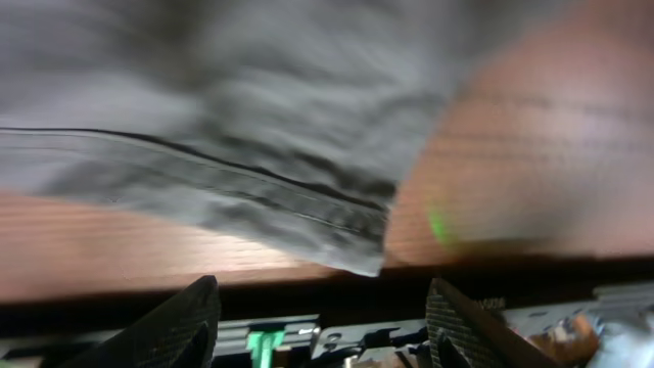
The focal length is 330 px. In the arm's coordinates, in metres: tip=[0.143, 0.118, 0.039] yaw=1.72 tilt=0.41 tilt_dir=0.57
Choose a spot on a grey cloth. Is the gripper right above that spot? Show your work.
Grey cloth: pixel (230, 117)
Going straight down, the gripper lands at: (302, 184)
Offset right in the image: about -0.020 m
Offset up in the image: about 0.033 m
Image right, in the arm's axes = (cos(yaw), sin(yaw)) = (cos(1.72), sin(1.72)) = (-0.149, 0.989)
Image up, in the arm's axes = (-sin(yaw), cos(yaw)) = (-0.989, -0.149)
Move = offset right * image right + offset up * image up = -0.020 * (-0.149, 0.989) + 0.033 * (-0.989, -0.149) = (-0.030, -0.025) m
New position = tip + move = (0.143, 0.118) + (-0.030, -0.025) = (0.113, 0.093) m
Length of the move = sqrt((-0.030)^2 + (-0.025)^2) = 0.039 m
Lined up (within 0.02 m)? 0.039 >= 0.02, so no
